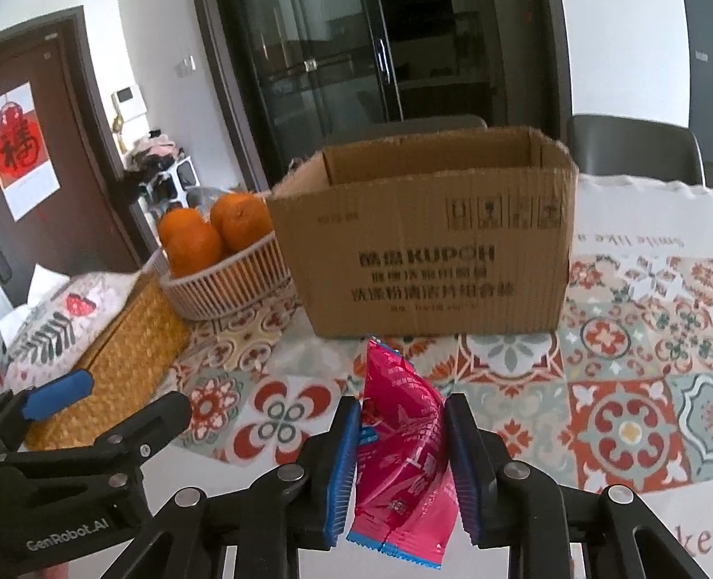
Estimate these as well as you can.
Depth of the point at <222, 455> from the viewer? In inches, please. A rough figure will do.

Seen from the camera, the point at <222, 455> lies at a depth of 10 inches.

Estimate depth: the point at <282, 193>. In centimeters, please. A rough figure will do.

Measured from the camera, the point at <282, 193> is 28 centimeters away.

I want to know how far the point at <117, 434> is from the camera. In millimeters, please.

From the viewpoint of this photo, the point at <117, 434> is 95 millimeters away.

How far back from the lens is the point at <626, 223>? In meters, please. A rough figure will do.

In this image, the depth of the point at <626, 223> is roughly 0.38 meters.

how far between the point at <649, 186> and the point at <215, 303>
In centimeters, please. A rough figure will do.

Straight-line distance, the point at <649, 186> to the point at <215, 303>: 73 centimeters.

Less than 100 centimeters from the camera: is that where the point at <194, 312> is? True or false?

True

